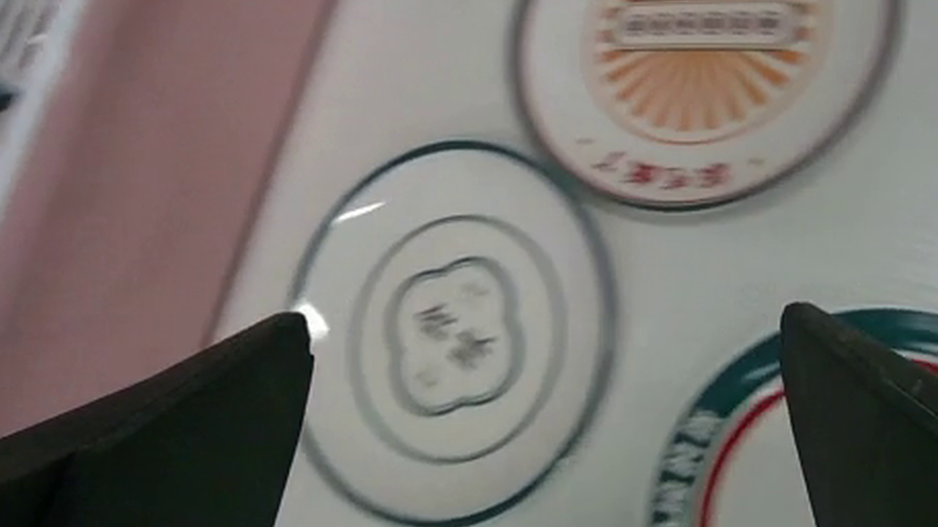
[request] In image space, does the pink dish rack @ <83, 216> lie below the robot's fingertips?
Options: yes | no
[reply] no
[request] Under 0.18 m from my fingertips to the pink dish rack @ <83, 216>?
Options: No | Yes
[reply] No
